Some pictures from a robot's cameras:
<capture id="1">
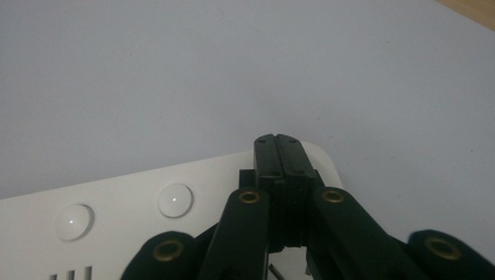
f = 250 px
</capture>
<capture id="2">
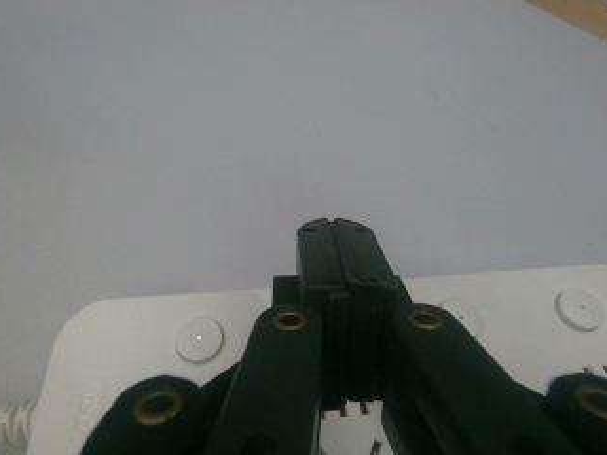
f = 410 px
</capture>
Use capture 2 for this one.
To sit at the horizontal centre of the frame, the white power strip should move left.
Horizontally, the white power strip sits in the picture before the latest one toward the left.
